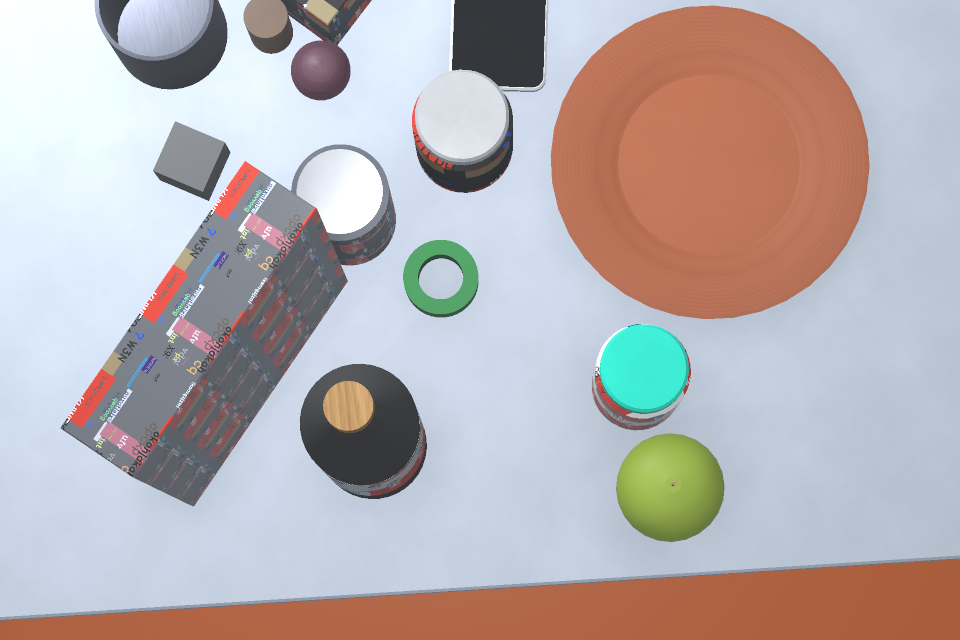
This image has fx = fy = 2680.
Operator: camera to the cylinder at <268, 25> distance pls
Give it in centimetres.
Robot: From where the picture was taken, the cylinder at <268, 25> is about 189 centimeters away.
Operator: Which is at less depth: point <311, 584> or the box at <212, 339>?
Robot: Looking at point <311, 584> and the box at <212, 339>, the camera sits closer to the box at <212, 339>.
Operator: Find the real distance, not the image one, between the box at <212, 339> and the jar at <463, 131>. Give it in centimetres.
Robot: The distance of the box at <212, 339> from the jar at <463, 131> is about 30 centimeters.
Operator: The jar at <463, 131> is how far from the camera? Give it in centimetres.
Robot: In camera coordinates, the jar at <463, 131> has a depth of 182 centimeters.
Operator: Find the real distance, not the image one, between the cylinder at <268, 25> and point <669, 113>. Give it in centimetres.
Robot: Taking depth into account, the cylinder at <268, 25> and point <669, 113> are 29 centimeters apart.
Operator: If I drew a straight line from point <625, 410> to point <644, 301>, how long would it be? Give it in centimetres.
Robot: The segment joining point <625, 410> and point <644, 301> has a length of 12 centimeters.
Operator: How far is point <669, 113> beyond point <163, 338> as seen from the camera? Give it in centimetres.
Robot: The difference in camera distance, point <669, 113> minus point <163, 338>, is 33 centimeters.
Operator: Point <625, 410> is how far from the camera? Give it in centimetres.
Robot: The camera sees point <625, 410> at a depth of 180 centimeters.
